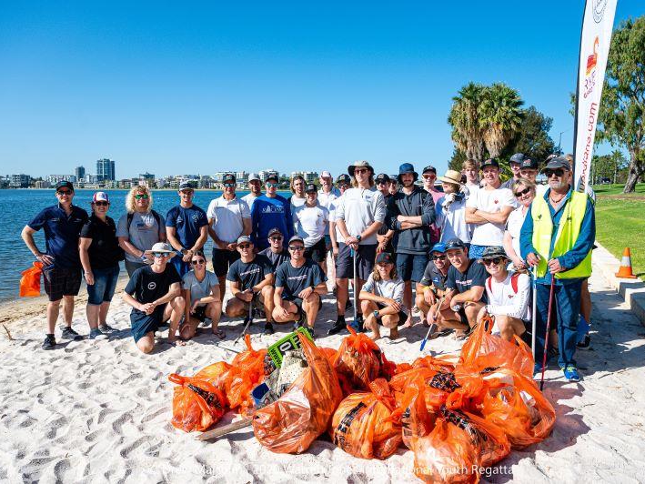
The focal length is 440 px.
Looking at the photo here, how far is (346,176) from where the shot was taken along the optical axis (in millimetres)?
9148

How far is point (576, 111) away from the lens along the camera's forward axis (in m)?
4.33

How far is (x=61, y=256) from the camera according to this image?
592cm

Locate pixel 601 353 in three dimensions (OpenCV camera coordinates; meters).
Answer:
(3.26, 1.30, 5.08)

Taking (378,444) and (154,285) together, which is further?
(154,285)

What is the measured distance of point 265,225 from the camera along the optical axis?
728 centimetres

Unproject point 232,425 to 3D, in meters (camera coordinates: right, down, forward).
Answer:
(-0.72, 1.46, 3.52)

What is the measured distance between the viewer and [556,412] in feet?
12.5

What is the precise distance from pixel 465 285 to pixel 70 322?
5.49 metres

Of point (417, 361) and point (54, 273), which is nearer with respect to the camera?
point (417, 361)

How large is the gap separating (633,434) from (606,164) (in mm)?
78857

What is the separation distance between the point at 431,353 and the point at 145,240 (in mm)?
4281

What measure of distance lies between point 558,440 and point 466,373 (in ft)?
2.70

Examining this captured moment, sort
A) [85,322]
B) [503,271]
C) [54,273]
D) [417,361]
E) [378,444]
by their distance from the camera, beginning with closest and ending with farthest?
[378,444]
[417,361]
[503,271]
[54,273]
[85,322]

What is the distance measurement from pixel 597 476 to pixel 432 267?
326 centimetres

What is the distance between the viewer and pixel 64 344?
6123 mm

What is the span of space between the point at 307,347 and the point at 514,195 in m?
3.41

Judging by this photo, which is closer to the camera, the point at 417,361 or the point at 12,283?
the point at 417,361

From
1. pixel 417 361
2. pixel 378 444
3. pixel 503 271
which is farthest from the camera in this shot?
pixel 503 271

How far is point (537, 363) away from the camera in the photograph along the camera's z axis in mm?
4774

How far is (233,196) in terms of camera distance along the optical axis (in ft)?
23.9

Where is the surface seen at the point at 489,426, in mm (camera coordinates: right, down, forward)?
(1181, 1299, 3084)

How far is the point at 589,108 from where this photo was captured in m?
4.23
